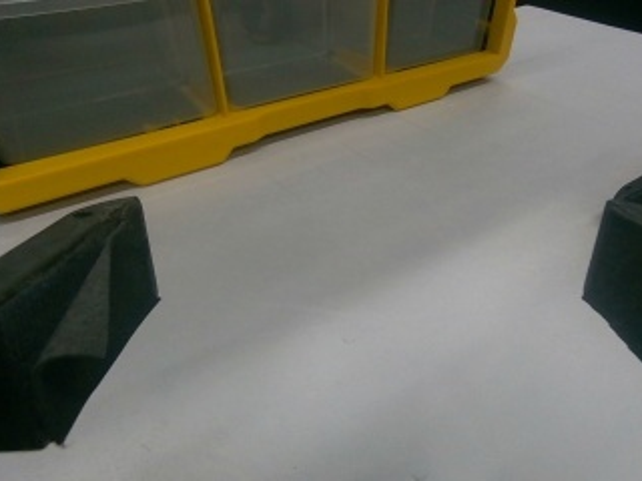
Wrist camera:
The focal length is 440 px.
Input: Could you estimate how far the point at (207, 219) is from the camera in millimetres? Digits only.
Output: 234
Input: Could you estimate how far the point at (486, 297) is from the camera in millimetres? Digits only.
Output: 183
Input: Could you estimate how far the point at (598, 113) is from the camera in millimetres? Digits only.
Output: 329
Input: Could you estimate how far the point at (356, 249) is from the camera in millimetres? Digits only.
Output: 211
Input: Could you estimate how far the point at (512, 123) is from the camera in millimetres? Digits only.
Output: 318
Input: Could you estimate how far the point at (432, 329) is from the camera in millimetres? Digits only.
Output: 171
Input: how far is the point at (486, 297) from the point at (356, 249) in real life
Report lengths in millimetres. Digits only.
Output: 64
Input: Find the real distance, not the image one, between the point at (598, 113) and the point at (207, 219). Report lengths in millimetres. Digits only.
Output: 309
